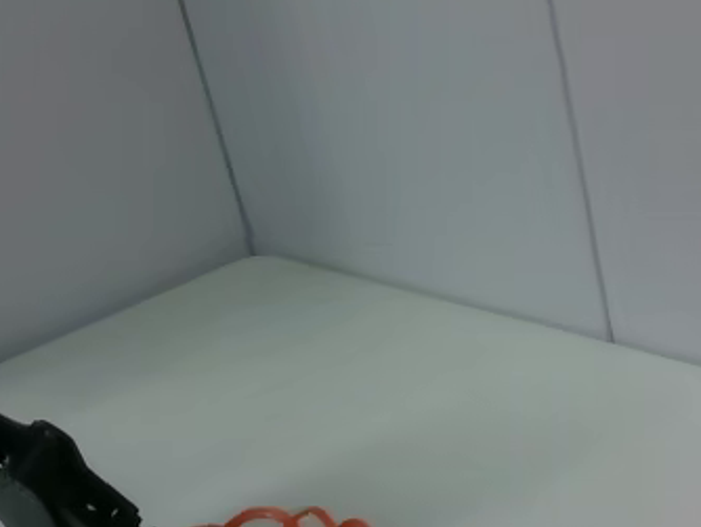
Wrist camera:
Operator: Can you tell me which is farther away, point <271, 393> or point <15, 257>? Answer in a sentence.
Robot: My answer is point <15, 257>.
Operator: Report the depth value at point <657, 175>. A rough figure will do. Answer in a sentence.
Robot: It's about 596 mm away.
Operator: What depth does the camera see point <368, 225> at? A rough figure will do. Tell me briefly.
Robot: About 838 mm.
